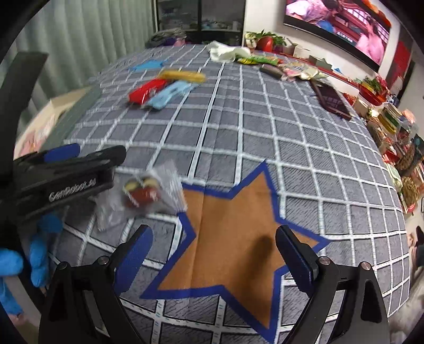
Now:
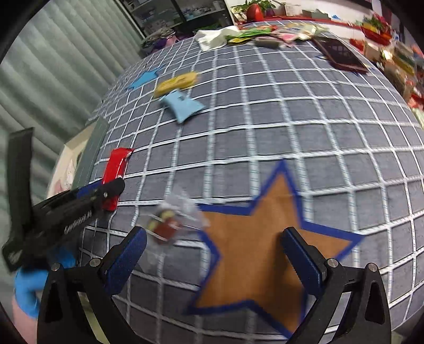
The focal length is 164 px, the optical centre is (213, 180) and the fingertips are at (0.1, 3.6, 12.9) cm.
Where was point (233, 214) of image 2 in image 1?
[213, 196]
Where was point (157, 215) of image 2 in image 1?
[141, 179]
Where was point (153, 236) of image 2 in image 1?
[128, 199]
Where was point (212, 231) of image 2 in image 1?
[190, 209]
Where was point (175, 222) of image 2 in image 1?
[155, 193]
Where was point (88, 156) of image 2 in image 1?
[72, 116]
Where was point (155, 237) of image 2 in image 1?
[129, 201]
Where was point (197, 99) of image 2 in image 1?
[197, 97]
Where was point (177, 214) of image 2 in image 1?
[159, 185]
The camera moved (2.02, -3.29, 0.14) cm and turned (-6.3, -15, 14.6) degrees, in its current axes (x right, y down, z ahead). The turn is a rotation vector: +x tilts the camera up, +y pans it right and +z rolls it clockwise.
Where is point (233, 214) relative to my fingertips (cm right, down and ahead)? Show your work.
In image 1: (213, 196)
Lens distortion: small
Without the rotation = (213, 196) rotated by (6.3, 15, -14.6) degrees = (258, 172)
Parallax in y = 172 - 214 = -42 px
Pixels from centre = 172 - 180 = -8 px
Depth = (focal length * move down - pixels from centre * move ahead) / parallax = (164 * (-3.29) - (-8) * 0.14) / (-42) = (-539.56 - (-1.12)) / (-42) = -538.44 / (-42) = 12.8 cm
Right of the camera = (x - centre x) * depth / focal length = (233 - 213) * 12.8 / 164 = 1.6 cm
Down from the camera = (y - centre y) * depth / focal length = (214 - 180) * 12.8 / 164 = 2.7 cm
From the fingertips = (right, down, depth) - fingertips = (1.6, 2.7, 12.8) - (0.1, 3.6, 12.9) = (1.5, -0.9, -0.1) cm
Between the fingers? yes
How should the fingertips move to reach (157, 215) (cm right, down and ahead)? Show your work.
In image 1: (141, 179)
Lens distortion: small
Without the rotation = (141, 179) rotated by (6.3, 15, -14.6) degrees = (187, 173)
Parallax in y = 173 - 215 = -42 px
Pixels from centre = 173 - 180 = -7 px
Depth = (focal length * move down - pixels from centre * move ahead) / parallax = (164 * (-3.29) - (-7) * 0.14) / (-42) = (-539.56 - (-0.98)) / (-42) = -538.58 / (-42) = 12.8 cm
Right of the camera ~ -4.6 cm
Down from the camera ~ 2.9 cm
From the fingertips = (right, down, depth) - fingertips = (-4.6, 2.9, 12.8) - (0.1, 3.6, 12.9) = (-4.7, -0.7, -0.1) cm
Between the fingers? maybe
